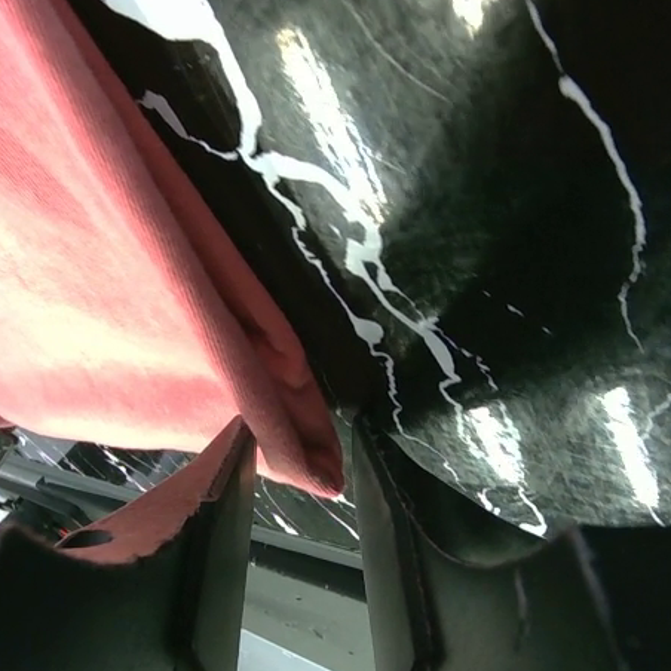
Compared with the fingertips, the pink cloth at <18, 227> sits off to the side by 7.2 cm left.
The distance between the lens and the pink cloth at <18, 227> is 14.7 cm.
